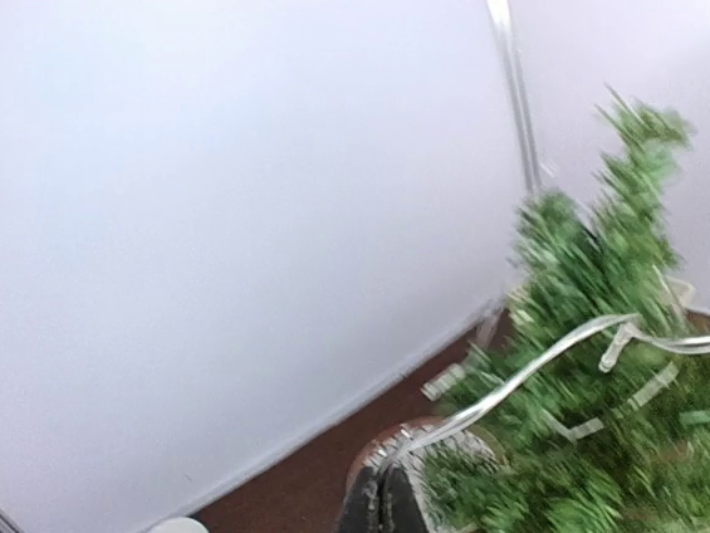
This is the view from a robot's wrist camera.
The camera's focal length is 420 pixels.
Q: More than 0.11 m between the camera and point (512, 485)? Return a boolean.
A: true
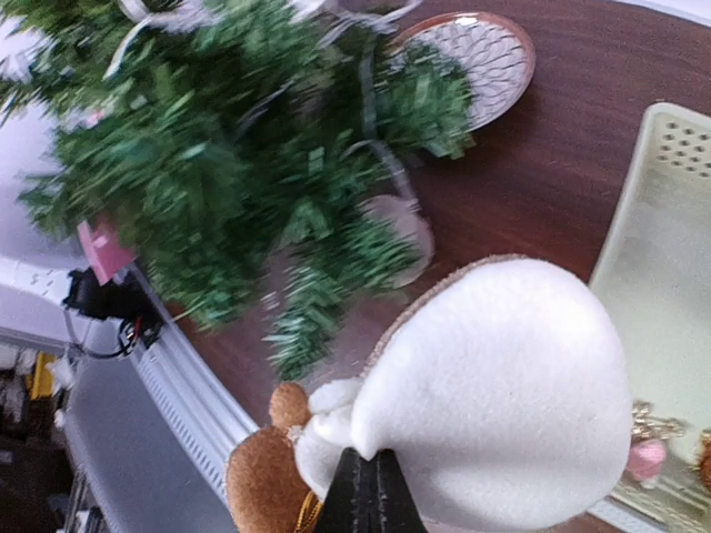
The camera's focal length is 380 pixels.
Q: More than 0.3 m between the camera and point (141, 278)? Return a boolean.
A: true
